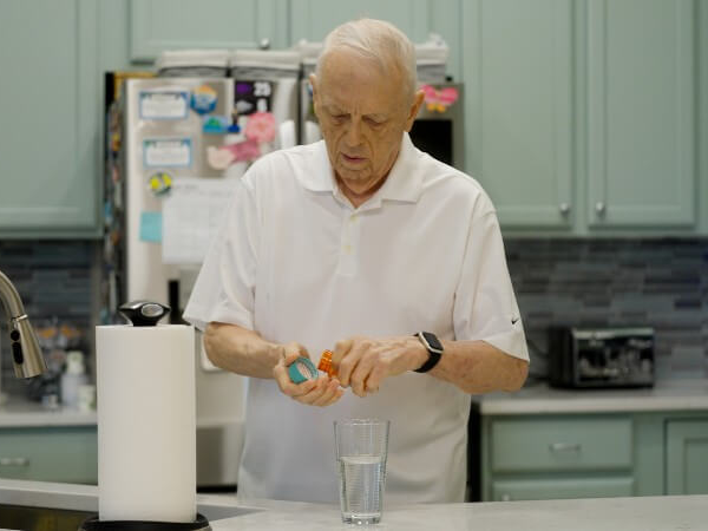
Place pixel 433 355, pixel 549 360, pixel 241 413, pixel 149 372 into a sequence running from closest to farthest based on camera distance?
pixel 149 372, pixel 433 355, pixel 241 413, pixel 549 360

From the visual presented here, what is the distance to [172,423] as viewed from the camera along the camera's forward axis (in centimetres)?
146

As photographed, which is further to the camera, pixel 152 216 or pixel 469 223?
pixel 152 216

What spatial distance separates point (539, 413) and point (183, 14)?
1539 mm

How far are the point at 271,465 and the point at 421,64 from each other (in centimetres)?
170

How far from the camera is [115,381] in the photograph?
1.45 metres

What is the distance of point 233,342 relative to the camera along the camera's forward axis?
75.9 inches

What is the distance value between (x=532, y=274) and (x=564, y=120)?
23.3 inches

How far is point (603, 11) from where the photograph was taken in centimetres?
374

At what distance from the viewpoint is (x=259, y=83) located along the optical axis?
3251 millimetres

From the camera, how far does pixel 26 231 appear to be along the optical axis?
140 inches

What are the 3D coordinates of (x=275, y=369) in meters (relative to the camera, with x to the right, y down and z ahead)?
(-0.11, 0.14, 1.68)

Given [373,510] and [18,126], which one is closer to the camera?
[373,510]

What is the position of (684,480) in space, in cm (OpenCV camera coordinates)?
(94, 61, 349)

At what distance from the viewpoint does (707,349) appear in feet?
13.7

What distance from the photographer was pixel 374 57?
1.85m

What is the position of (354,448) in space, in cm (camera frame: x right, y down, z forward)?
(0, 22, 148)

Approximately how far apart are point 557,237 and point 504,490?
95cm

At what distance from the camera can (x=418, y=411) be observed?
1986 mm

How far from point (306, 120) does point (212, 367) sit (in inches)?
27.5

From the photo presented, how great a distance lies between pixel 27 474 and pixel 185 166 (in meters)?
0.93

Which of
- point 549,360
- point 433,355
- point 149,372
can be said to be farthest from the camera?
point 549,360
